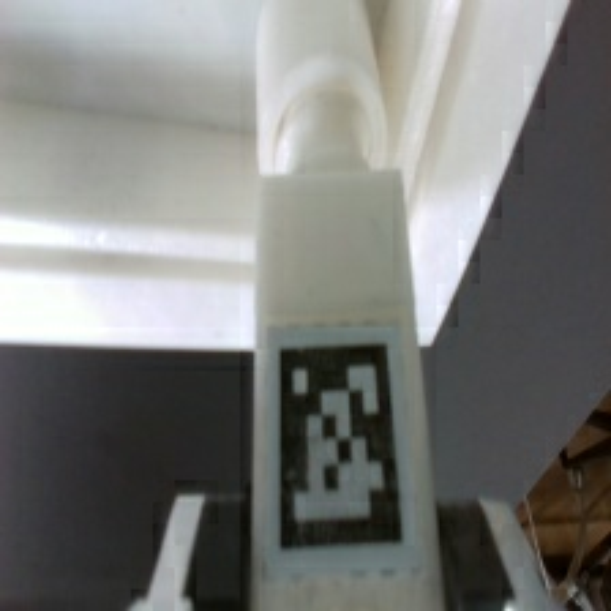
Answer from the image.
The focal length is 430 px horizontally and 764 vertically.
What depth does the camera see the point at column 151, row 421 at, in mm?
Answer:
Looks like 212 mm.
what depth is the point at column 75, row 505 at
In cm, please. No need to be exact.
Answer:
Around 25 cm.
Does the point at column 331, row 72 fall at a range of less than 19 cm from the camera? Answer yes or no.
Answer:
yes
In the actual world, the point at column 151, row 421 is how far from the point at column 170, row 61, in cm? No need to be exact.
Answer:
Approximately 12 cm.
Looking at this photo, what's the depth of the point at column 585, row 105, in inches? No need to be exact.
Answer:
I'd estimate 6 in.
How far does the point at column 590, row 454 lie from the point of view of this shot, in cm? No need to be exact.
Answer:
It's 196 cm away.
